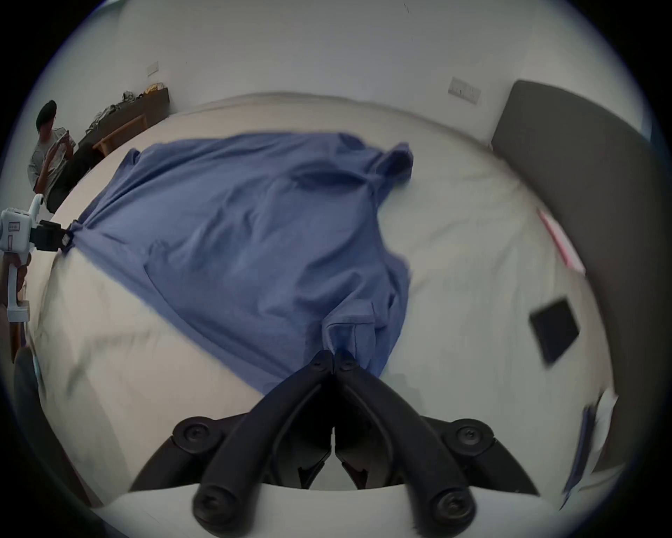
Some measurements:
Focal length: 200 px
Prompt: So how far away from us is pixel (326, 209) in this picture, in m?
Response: roughly 0.206 meters

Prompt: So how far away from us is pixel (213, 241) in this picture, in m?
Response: roughly 0.166 meters

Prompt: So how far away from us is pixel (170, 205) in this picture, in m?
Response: roughly 0.199 meters

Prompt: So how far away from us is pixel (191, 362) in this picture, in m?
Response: roughly 0.111 meters

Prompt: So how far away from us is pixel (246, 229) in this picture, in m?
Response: roughly 0.181 meters

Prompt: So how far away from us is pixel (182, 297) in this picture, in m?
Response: roughly 0.135 meters

